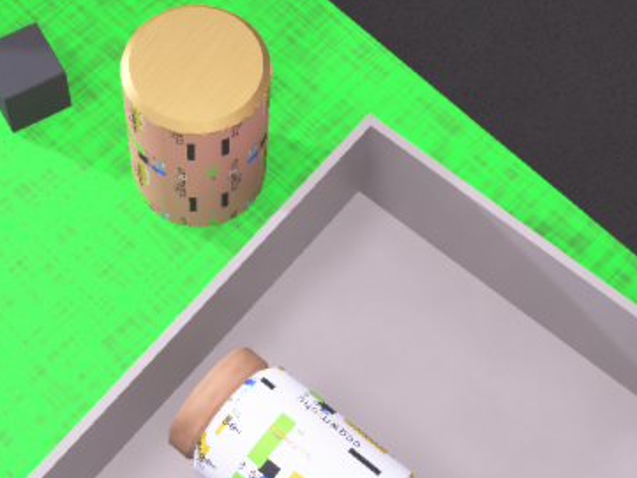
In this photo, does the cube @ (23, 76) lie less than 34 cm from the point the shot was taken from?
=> no
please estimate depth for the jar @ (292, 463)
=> Estimated at 63.8 cm.
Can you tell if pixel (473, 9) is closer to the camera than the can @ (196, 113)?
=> no
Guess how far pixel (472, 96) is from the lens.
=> Depth: 159.5 cm.
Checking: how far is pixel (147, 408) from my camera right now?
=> 73.6 cm, roughly.
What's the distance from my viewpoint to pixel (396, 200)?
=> The camera is 79.4 cm from pixel (396, 200).
